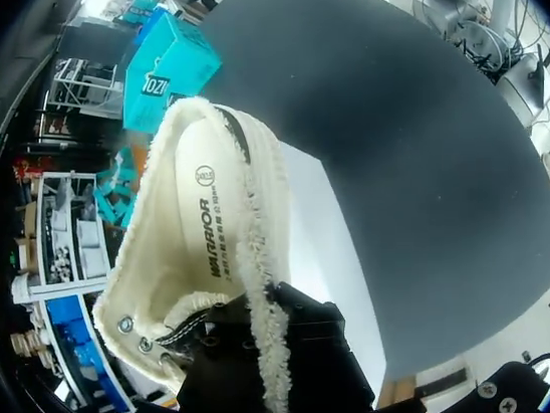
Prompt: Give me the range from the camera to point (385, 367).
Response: 24.7 centimetres

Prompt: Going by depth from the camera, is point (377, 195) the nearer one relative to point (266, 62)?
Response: yes

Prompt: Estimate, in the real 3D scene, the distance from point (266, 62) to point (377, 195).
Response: 35.2 centimetres

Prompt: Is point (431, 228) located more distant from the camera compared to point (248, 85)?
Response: no

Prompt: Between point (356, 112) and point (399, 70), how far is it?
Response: 11.1 centimetres

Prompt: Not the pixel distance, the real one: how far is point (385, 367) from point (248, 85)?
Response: 61.2 centimetres

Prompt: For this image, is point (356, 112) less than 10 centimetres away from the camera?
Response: no

